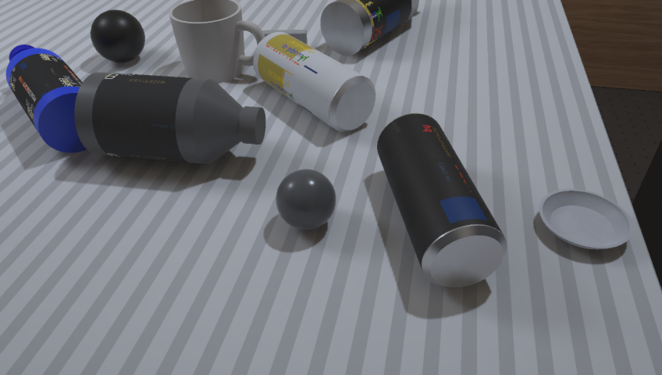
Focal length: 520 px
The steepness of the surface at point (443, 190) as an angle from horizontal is 11°.
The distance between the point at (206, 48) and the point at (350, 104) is 0.174 metres.
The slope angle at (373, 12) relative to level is 57°.
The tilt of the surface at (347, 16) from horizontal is 90°.
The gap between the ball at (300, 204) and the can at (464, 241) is 0.041 metres.
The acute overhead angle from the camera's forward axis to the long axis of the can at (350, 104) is 37°.
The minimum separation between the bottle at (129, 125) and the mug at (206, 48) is 0.089 metres.
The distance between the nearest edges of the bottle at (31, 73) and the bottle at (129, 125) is 0.003 metres.
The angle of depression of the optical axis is 39°.
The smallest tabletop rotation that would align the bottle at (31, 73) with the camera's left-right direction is 52°.
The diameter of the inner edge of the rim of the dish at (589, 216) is 0.057 metres.
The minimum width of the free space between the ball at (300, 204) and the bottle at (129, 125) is 0.054 metres.
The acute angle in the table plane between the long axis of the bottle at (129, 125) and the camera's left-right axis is 10°.
